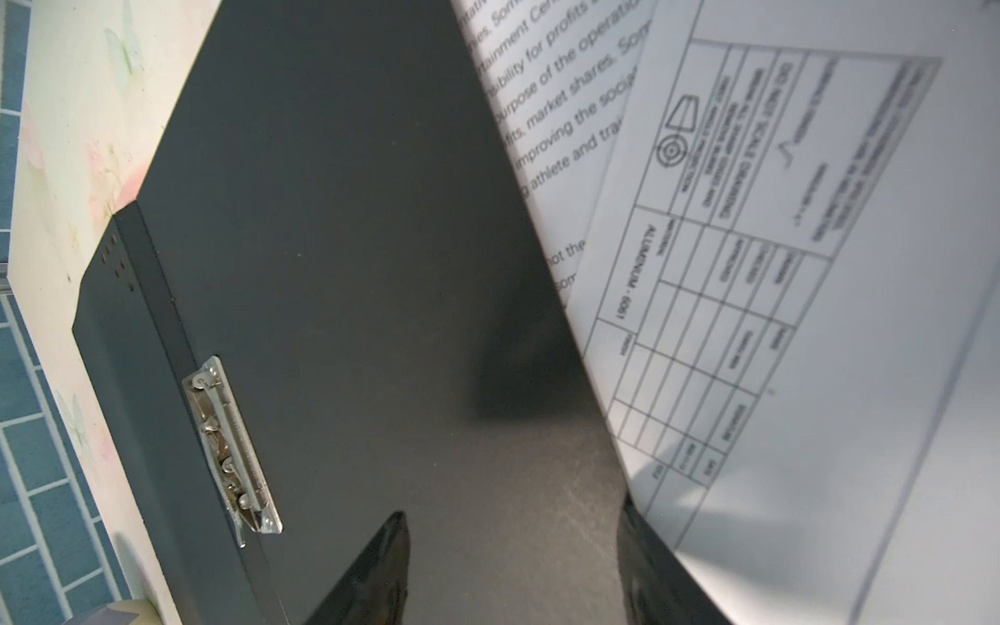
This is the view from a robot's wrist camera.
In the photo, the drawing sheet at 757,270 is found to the right of the gripper.
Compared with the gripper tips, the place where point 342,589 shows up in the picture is lower.
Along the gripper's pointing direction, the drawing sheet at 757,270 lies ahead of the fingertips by 0.8 centimeters.
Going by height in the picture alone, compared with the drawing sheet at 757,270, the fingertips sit lower.
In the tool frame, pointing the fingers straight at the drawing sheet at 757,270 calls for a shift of 5.3 centimeters right and 6.4 centimeters up.
